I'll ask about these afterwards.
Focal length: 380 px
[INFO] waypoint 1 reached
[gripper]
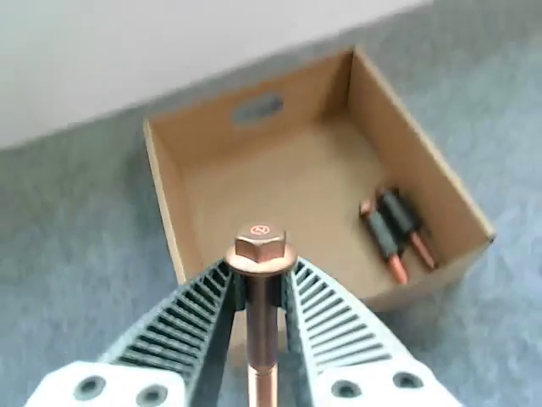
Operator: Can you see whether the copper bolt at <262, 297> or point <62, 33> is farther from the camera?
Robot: point <62, 33>
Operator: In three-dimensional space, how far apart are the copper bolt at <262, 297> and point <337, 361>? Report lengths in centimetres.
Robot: 3.5 cm
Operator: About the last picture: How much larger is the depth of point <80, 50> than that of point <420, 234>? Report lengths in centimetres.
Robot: 6.4 cm
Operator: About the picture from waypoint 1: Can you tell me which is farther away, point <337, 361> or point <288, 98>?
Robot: point <288, 98>
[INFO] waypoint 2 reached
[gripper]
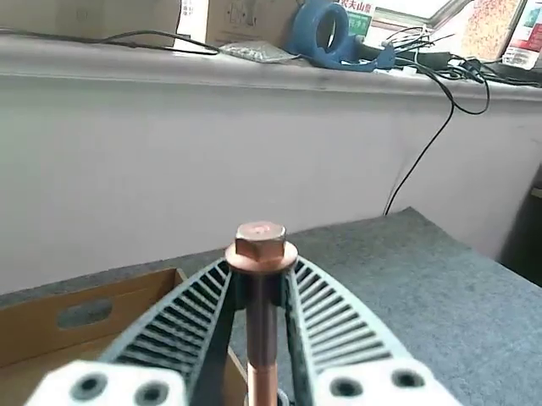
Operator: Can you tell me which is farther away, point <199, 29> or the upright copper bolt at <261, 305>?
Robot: point <199, 29>
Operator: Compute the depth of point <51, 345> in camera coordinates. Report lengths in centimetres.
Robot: 36.0 cm
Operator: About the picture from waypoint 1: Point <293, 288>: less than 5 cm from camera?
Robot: nope
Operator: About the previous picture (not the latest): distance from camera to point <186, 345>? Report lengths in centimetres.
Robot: 8.7 cm
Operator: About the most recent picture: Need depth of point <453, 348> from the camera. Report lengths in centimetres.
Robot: 44.1 cm
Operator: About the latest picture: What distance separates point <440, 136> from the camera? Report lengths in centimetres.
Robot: 72.5 cm
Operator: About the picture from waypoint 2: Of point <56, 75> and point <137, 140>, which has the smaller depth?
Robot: point <56, 75>
